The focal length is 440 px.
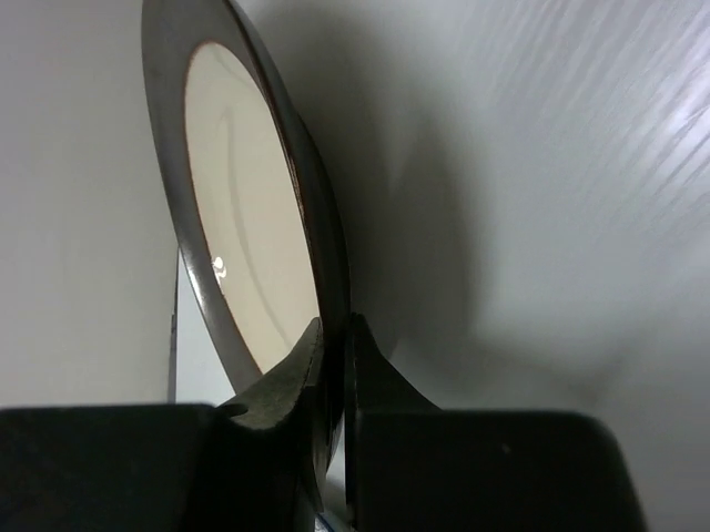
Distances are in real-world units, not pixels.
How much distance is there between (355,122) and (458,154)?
0.054m

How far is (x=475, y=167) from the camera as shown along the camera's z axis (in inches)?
5.20

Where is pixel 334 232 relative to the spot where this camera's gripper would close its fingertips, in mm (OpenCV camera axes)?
(-2, -31, -12)

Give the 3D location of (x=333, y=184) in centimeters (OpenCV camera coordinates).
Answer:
(-1.0, -3.7, 19.2)

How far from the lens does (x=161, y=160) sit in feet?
0.841

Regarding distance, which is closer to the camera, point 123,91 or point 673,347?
point 673,347

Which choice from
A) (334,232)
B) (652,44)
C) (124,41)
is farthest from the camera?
(124,41)

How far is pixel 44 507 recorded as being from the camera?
0.097ft

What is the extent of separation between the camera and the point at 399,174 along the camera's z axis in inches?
6.23

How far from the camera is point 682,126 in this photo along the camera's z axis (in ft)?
0.294

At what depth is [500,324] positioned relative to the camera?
0.135 metres

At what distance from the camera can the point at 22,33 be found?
0.929 feet

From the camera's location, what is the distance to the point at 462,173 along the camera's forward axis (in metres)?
0.136

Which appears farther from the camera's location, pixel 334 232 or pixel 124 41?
pixel 124 41

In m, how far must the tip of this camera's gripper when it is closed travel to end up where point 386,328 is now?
0.037

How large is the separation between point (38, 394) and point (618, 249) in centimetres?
64.2

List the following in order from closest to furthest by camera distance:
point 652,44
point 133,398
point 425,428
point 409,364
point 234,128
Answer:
point 425,428, point 652,44, point 409,364, point 234,128, point 133,398

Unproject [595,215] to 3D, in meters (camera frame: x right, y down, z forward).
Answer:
(0.058, -0.013, 0.106)

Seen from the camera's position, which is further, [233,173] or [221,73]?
[233,173]

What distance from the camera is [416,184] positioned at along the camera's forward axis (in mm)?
153

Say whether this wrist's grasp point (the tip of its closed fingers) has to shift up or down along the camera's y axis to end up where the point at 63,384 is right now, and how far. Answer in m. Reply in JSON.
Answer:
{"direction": "down", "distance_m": 0.125}

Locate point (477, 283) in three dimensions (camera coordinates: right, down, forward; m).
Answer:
(0.038, 0.004, 0.139)

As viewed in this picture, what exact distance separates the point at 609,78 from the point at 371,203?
0.094m

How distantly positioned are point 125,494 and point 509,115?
0.121m

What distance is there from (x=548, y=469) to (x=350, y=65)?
6.59 inches

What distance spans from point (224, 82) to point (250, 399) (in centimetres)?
15.5

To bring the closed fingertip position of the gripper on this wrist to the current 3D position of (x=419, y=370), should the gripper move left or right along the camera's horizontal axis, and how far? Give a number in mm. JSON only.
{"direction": "right", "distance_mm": 29}
